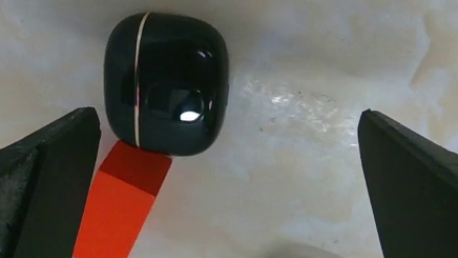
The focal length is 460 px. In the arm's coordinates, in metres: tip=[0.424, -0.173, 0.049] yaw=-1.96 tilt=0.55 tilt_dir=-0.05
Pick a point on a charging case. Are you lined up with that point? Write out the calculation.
Charging case: at (166, 83)
Where the gripper would land: (239, 88)
Error right in the image ≈ -0.021 m
Error up in the image ≈ 0.010 m
Image right, in the arm's axes = (cos(yaw), sin(yaw)) = (cos(-1.96), sin(-1.96)) = (-0.379, -0.925)
Image up, in the arm's axes = (-sin(yaw), cos(yaw)) = (0.925, -0.379)
Move = error right × image right + error up × image up = -0.021 × (-0.379, -0.925) + 0.010 × (0.925, -0.379) = (0.017, 0.016) m
New position = tip + move = (0.424, -0.173) + (0.017, 0.016) = (0.441, -0.157) m
Length of the move = √(0.017² + 0.016²) = 0.023 m
Lined up (within 0.02 m)? 0.023 ≥ 0.02, so no
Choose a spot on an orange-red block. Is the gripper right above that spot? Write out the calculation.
Orange-red block: at (124, 204)
Where the gripper would land: (239, 88)
Error right in the image ≈ -0.041 m
Error up in the image ≈ -0.043 m
Image right, in the arm's axes = (cos(yaw), sin(yaw)) = (cos(-1.96), sin(-1.96)) = (-0.379, -0.925)
Image up, in the arm's axes = (-sin(yaw), cos(yaw)) = (0.925, -0.379)
Move = error right × image right + error up × image up = -0.041 × (-0.379, -0.925) + (-0.043) × (0.925, -0.379) = (-0.024, 0.054) m
New position = tip + move = (0.424, -0.173) + (-0.024, 0.054) = (0.400, -0.119) m
Length of the move = √((-0.024)² + 0.054²) = 0.059 m
Lined up (within 0.02 m)? 0.059 ≥ 0.02, so no
